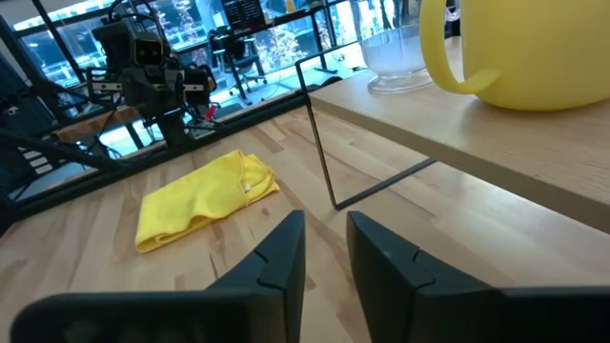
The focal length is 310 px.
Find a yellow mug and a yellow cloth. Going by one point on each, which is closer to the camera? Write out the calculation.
Yellow mug: at (537, 41), depth ≈ 13.4 cm
Yellow cloth: at (232, 182), depth ≈ 49.0 cm
Compare the depths: 13.4 < 49.0
Closer to the camera: yellow mug
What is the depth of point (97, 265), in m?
0.418
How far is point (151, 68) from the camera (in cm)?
52.1
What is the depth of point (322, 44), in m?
4.867
